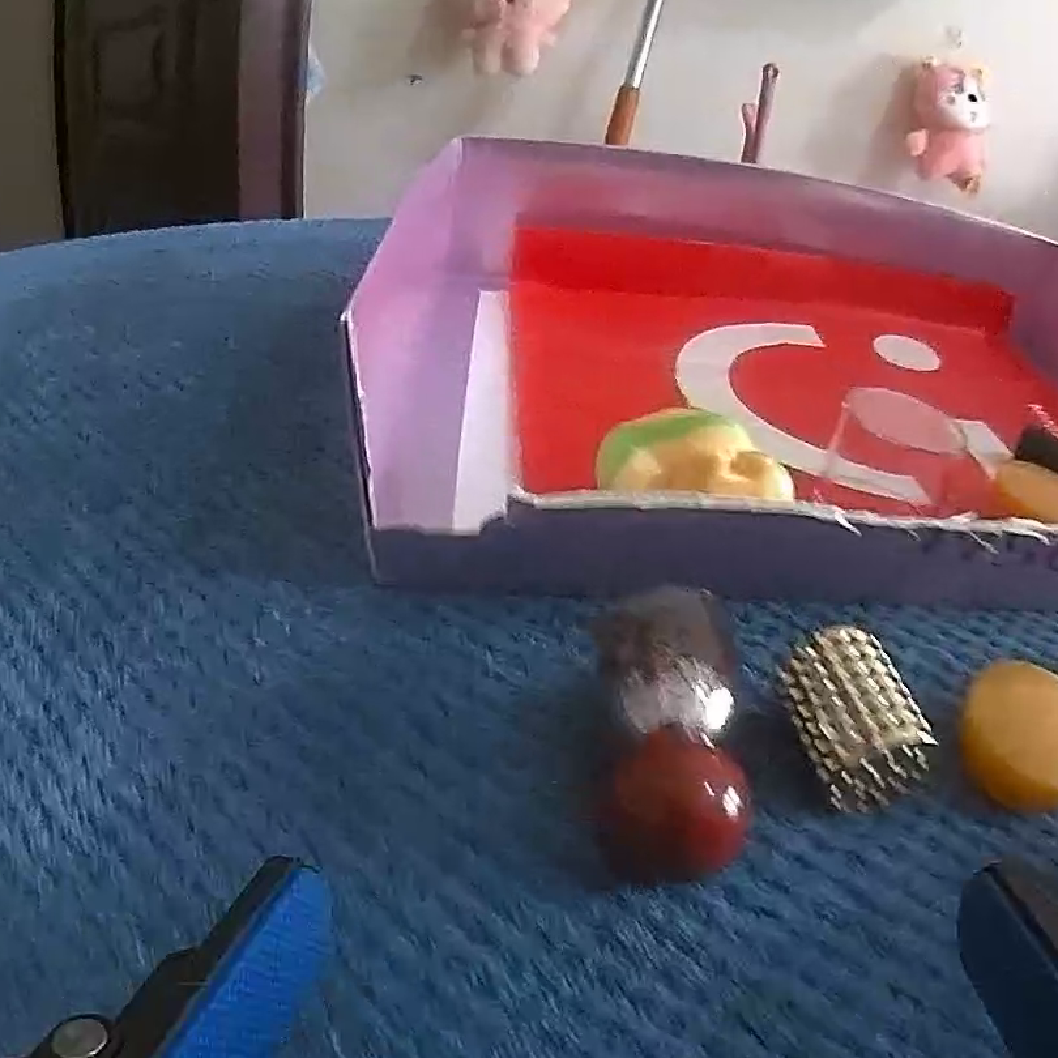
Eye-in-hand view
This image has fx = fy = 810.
Keeping the red bead at (672,814) where it is, which way must the pink-walled box at (461,537) be moved to reach it, right or left?
Right.
Toward the pink-walled box at (461,537), does the red bead at (672,814) need to move up or down in the image?
Up.
At a 50 millimeters opening, is the red bead at (672,814) too wide for the gripper fingers?
No.
